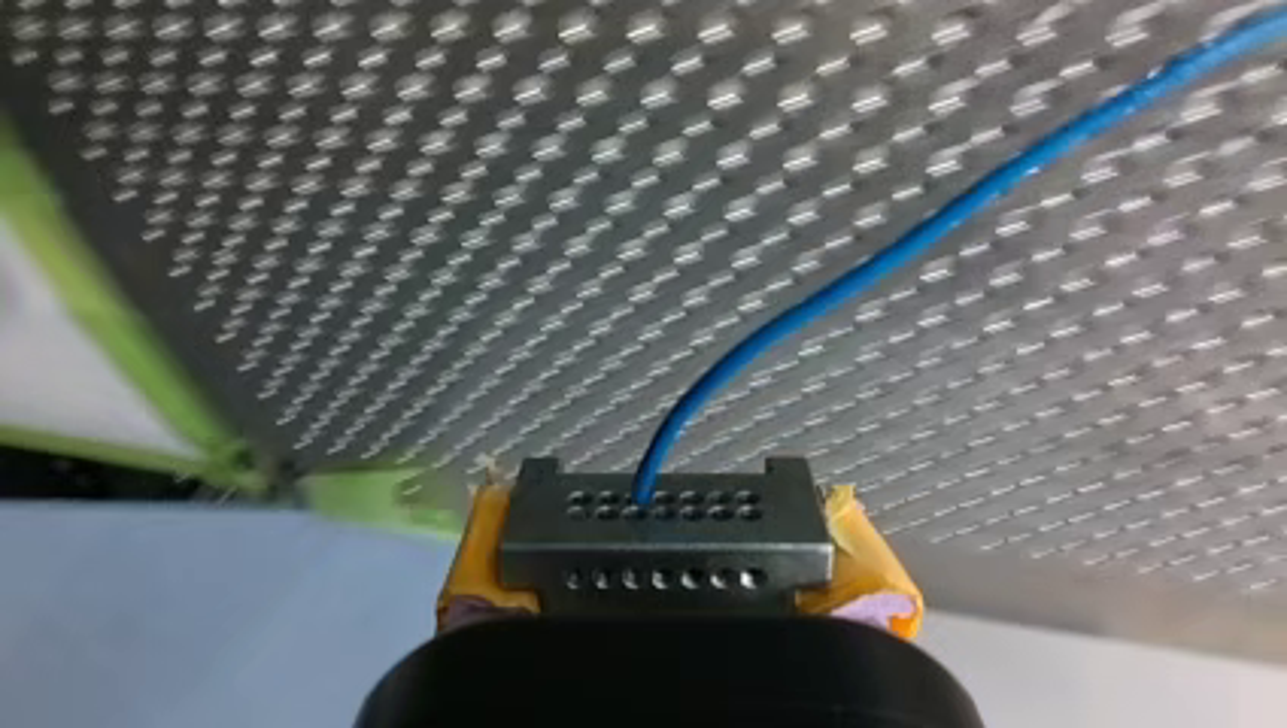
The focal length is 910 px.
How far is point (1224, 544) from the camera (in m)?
0.346
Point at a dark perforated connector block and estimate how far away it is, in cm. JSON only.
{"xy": [717, 550], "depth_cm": 11.1}
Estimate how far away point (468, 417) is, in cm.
41.9
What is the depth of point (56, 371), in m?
0.497
